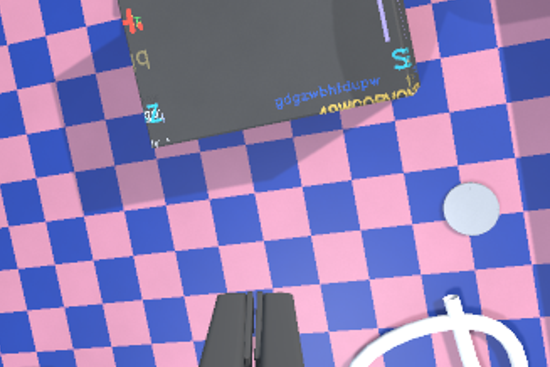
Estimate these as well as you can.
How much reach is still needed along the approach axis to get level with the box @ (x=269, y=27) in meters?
0.106 m in the pointing direction.

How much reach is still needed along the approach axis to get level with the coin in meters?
0.107 m in the pointing direction.

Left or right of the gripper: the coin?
Right, judging by the image.

